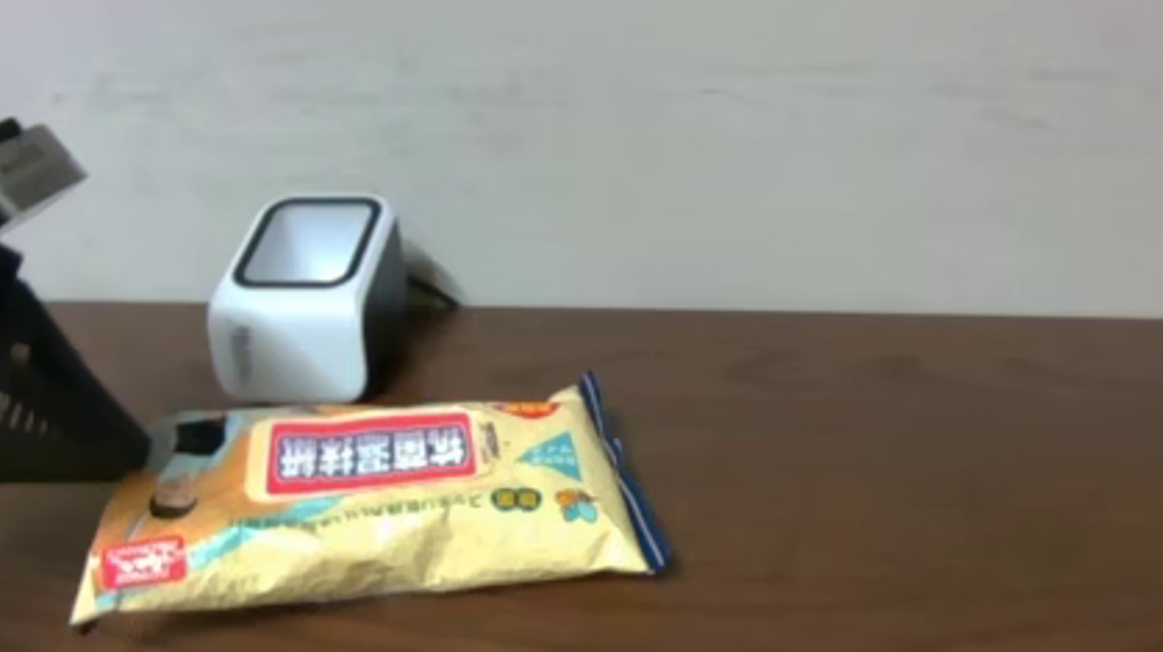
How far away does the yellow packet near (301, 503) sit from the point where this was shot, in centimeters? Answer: 35.4 centimeters
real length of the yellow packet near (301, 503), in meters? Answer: 0.214 meters
